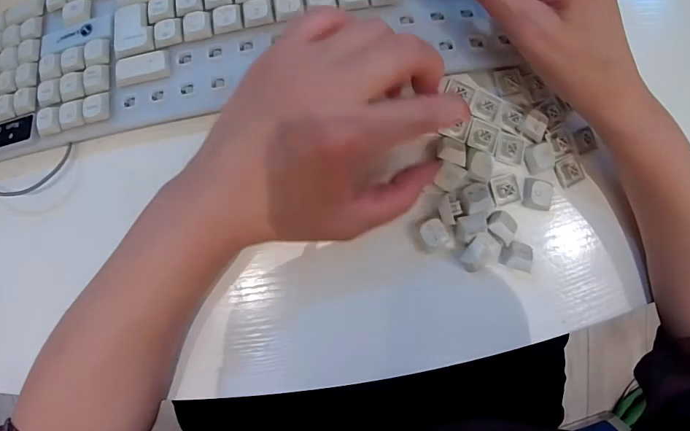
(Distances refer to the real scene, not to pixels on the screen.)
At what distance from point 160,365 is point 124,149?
0.136m

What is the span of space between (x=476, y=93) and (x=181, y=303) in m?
0.201

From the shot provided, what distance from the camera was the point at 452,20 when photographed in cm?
24.2

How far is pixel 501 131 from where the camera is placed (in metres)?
0.251

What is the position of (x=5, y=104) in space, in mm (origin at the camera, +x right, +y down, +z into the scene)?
(-229, -72, 234)

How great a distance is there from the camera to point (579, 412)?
3.117ft

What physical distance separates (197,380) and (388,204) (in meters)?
0.155

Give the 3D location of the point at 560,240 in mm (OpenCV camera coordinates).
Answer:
(132, 17, 252)

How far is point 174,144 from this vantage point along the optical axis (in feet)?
0.856

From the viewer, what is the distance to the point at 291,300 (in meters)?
0.254

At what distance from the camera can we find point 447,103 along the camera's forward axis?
19.4 centimetres

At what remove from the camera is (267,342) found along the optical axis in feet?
0.829

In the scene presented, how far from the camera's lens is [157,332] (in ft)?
0.670

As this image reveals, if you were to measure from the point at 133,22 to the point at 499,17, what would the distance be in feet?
0.696

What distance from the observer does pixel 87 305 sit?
0.675ft

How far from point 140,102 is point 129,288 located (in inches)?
4.48

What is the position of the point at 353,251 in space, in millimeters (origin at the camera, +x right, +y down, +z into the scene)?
(5, 20, 254)
